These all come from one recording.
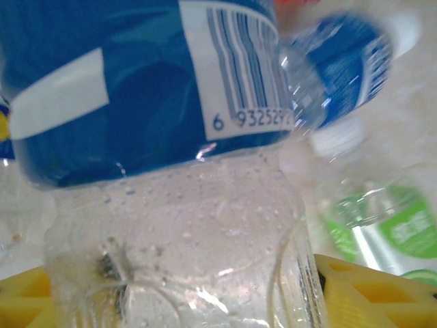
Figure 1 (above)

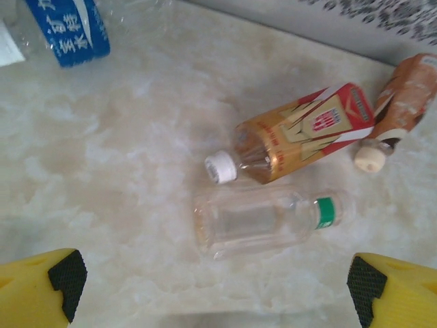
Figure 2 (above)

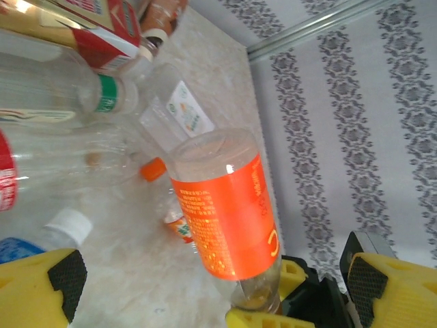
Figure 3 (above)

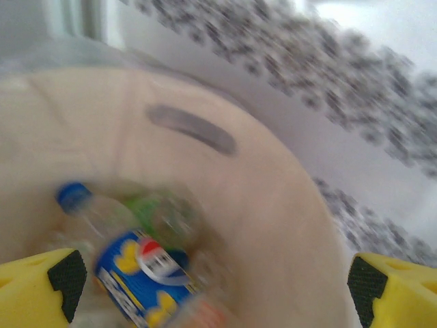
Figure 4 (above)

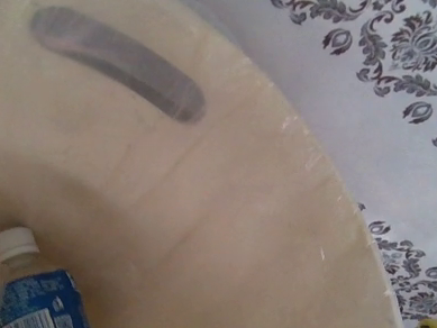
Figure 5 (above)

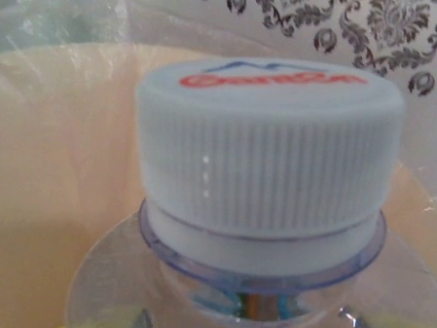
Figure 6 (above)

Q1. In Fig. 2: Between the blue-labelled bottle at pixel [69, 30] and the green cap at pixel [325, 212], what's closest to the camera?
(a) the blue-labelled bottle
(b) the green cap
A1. (a)

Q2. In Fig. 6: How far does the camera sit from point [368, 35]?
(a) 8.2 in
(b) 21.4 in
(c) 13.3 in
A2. (a)

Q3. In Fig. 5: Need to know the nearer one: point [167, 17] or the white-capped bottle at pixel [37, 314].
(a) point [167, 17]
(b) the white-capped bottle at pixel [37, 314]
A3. (a)

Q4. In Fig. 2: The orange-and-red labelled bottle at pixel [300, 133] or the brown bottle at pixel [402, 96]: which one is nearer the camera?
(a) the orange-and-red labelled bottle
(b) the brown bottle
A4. (a)

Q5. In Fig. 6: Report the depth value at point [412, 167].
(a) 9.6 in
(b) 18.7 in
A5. (a)

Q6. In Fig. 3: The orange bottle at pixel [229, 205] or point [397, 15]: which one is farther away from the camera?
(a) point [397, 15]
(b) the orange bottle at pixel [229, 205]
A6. (a)

